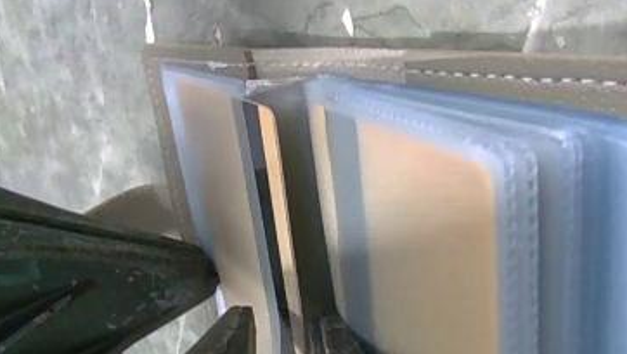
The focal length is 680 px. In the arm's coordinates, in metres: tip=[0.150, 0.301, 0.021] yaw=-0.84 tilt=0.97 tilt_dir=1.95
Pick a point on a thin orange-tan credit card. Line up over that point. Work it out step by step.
Thin orange-tan credit card: pixel (283, 202)
Spot straight below the gripper: (339, 296)
Error right in the image ≈ -0.004 m
Error up in the image ≈ 0.027 m
Image right, in the arm's axes = (cos(yaw), sin(yaw)) = (cos(-0.84), sin(-0.84)) = (0.667, -0.745)
Image up, in the arm's axes = (-sin(yaw), cos(yaw)) = (0.745, 0.667)
Move = error right · image right + error up · image up = -0.004 · (0.667, -0.745) + 0.027 · (0.745, 0.667) = (0.017, 0.021) m
Goal = tip + move = (0.150, 0.301) + (0.017, 0.021) = (0.167, 0.322) m
Distance to move = √(0.017² + 0.021²) = 0.027 m
Already lined up (within 0.02 m)? 0.027 ≥ 0.02, so no
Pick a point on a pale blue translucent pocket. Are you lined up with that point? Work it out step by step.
Pale blue translucent pocket: pixel (600, 262)
Spot straight below the gripper: (339, 296)
Error right in the image ≈ 0.062 m
Error up in the image ≈ 0.049 m
Image right, in the arm's axes = (cos(yaw), sin(yaw)) = (cos(-0.84), sin(-0.84)) = (0.667, -0.745)
Image up, in the arm's axes = (-sin(yaw), cos(yaw)) = (0.745, 0.667)
Move = error right · image right + error up · image up = 0.062 · (0.667, -0.745) + 0.049 · (0.745, 0.667) = (0.078, -0.014) m
Goal = tip + move = (0.150, 0.301) + (0.078, -0.014) = (0.228, 0.287) m
Distance to move = √(0.078² + (-0.014)²) = 0.079 m
Lined up (within 0.02 m)? 0.079 ≥ 0.02, so no
